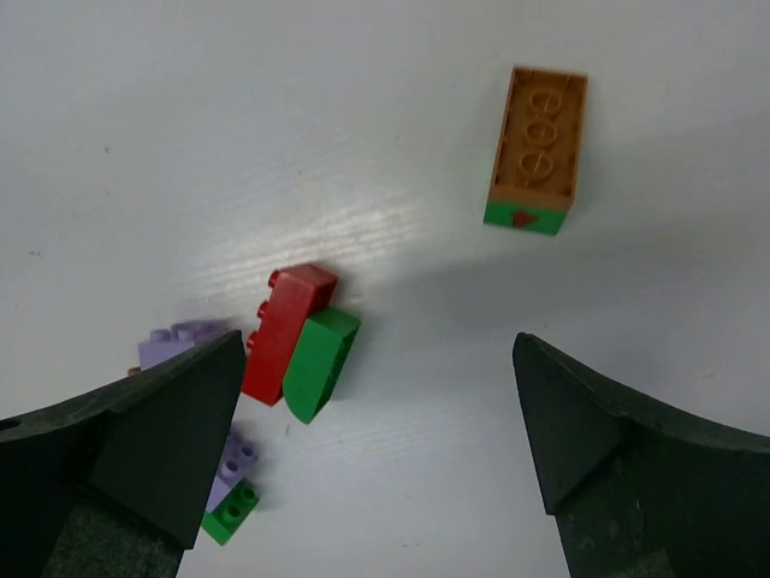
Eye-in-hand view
<question>Hey, how wide's the brown lego at <538, 147>? No need to be exact.</question>
<answer>approx. 3 centimetres</answer>
<question>What would a ruler say the brown lego at <538, 147> is, lengthwise? No need to be exact.</question>
<answer>approx. 7 centimetres</answer>
<question>please estimate depth for the green lego at <546, 222>
No need to be exact.</question>
<answer>approx. 19 centimetres</answer>
<question>Looking at this photo, what's the depth of the green brick at <327, 336>? No need to be exact.</question>
<answer>approx. 21 centimetres</answer>
